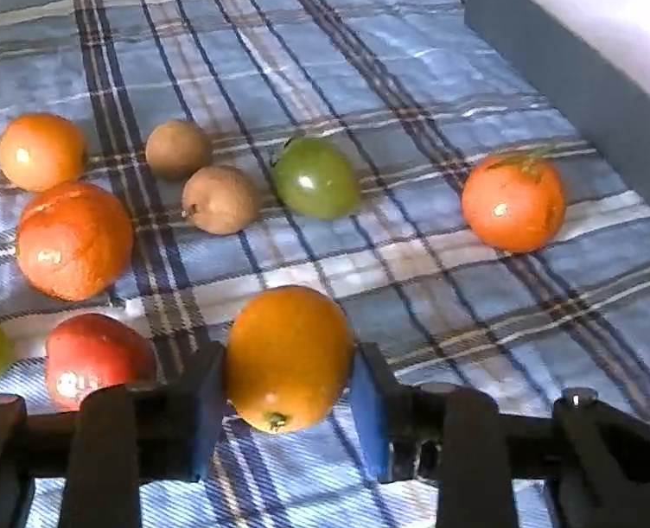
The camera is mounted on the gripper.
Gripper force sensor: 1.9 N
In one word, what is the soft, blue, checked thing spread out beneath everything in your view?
Cloth

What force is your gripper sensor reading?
My gripper force sensor reads 1.9 N.

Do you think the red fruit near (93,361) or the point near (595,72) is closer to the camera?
red fruit

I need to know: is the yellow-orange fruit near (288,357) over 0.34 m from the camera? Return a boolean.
false

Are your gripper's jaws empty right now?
No, there is an orange-coloured fruit between them.

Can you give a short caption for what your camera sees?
Gripper holding fruit over plaid cloth

